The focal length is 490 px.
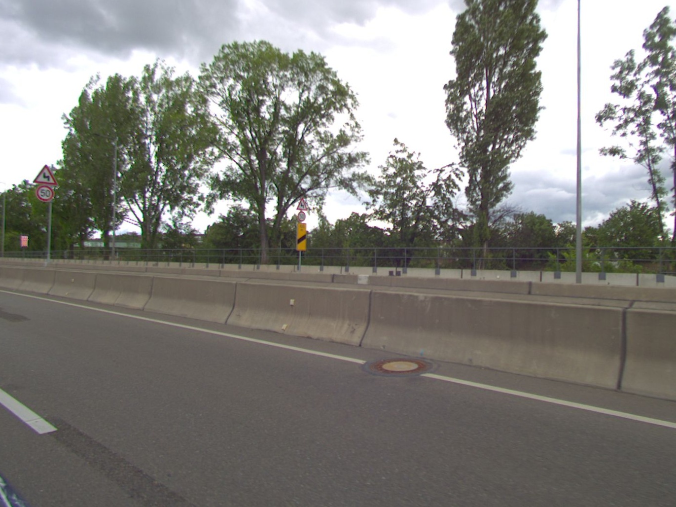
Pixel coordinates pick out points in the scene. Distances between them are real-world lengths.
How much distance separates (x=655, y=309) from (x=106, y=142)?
168 feet

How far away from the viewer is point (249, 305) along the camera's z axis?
942 cm

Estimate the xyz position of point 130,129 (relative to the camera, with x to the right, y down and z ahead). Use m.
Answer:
(-18.04, -10.59, 44.75)

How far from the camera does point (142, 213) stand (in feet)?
166

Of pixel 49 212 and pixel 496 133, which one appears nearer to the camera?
pixel 496 133

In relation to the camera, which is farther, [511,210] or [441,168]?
[441,168]

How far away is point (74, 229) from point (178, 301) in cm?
5707

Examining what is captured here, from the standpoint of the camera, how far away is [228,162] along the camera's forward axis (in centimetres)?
3602

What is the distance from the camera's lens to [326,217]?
4261 centimetres

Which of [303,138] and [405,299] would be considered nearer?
[405,299]

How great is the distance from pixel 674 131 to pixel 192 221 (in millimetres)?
40269

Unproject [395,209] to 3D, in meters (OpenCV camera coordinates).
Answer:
(3.75, -2.74, 31.36)

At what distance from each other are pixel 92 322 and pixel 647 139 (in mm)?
24084

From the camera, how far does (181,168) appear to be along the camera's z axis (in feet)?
157

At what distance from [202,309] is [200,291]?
1.41 ft

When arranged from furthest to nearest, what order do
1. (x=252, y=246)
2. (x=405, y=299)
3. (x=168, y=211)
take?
(x=168, y=211), (x=252, y=246), (x=405, y=299)

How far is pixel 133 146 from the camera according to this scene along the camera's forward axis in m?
53.2

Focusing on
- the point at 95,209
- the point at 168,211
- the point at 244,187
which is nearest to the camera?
the point at 244,187

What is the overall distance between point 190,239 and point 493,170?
131 feet

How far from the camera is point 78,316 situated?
1138 centimetres

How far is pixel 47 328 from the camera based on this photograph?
31.5ft

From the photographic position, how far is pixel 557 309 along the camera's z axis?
5.28 meters

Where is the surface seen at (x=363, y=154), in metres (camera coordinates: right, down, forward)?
(2.18, -8.02, 40.44)
